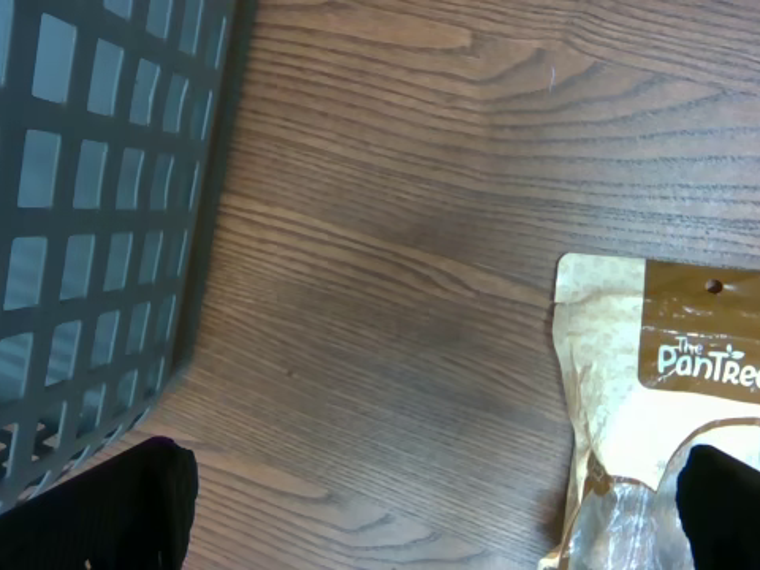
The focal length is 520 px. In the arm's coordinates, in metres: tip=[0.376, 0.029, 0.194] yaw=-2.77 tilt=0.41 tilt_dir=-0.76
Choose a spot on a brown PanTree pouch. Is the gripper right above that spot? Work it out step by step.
Brown PanTree pouch: pixel (719, 357)
Going straight down, the gripper lands at: (493, 317)
Gap right in the image ~ 0.111 m
Gap up in the image ~ -0.011 m
Image right, in the arm's axes = (cos(yaw), sin(yaw)) = (cos(-2.77), sin(-2.77)) = (-0.932, -0.363)
Image up, in the arm's axes = (-sin(yaw), cos(yaw)) = (0.363, -0.932)
Move = gap right * image right + gap up * image up = 0.111 * (-0.932, -0.363) + (-0.011) * (0.363, -0.932) = (-0.107, -0.030) m
Goal = tip + move = (0.376, 0.029) + (-0.107, -0.030) = (0.269, -0.001) m
Length of the move = sqrt((-0.107)**2 + (-0.030)**2) = 0.111 m
Lined up (within 0.02 m)? 0.111 >= 0.02, so no
